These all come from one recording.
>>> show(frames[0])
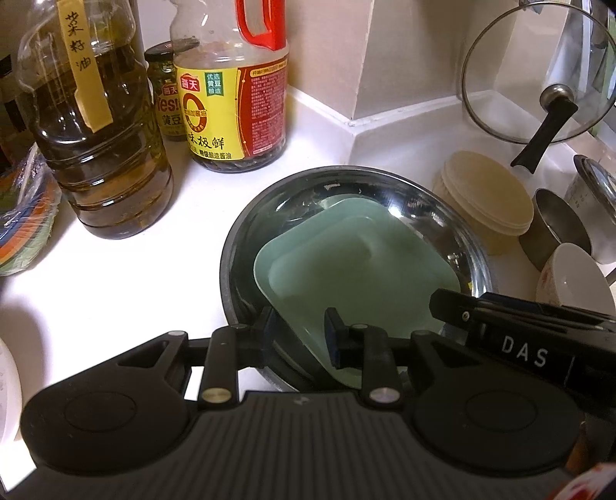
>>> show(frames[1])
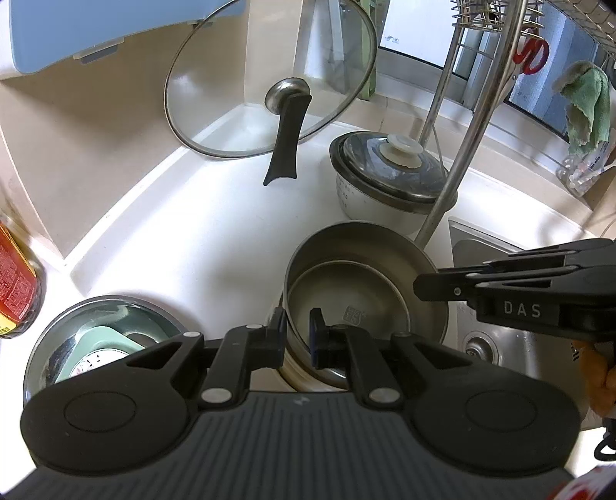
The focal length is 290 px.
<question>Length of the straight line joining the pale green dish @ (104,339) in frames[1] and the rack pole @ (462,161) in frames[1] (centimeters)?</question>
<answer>39.3 cm</answer>
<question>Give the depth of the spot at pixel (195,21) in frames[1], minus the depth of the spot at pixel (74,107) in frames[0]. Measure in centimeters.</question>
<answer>8.2 cm</answer>
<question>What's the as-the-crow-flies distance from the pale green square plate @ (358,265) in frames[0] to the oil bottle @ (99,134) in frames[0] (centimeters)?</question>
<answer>22.2 cm</answer>
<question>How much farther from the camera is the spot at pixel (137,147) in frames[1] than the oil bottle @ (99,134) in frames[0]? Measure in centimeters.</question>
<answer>14.8 cm</answer>
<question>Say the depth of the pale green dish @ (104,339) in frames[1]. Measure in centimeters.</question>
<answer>23.0 cm</answer>
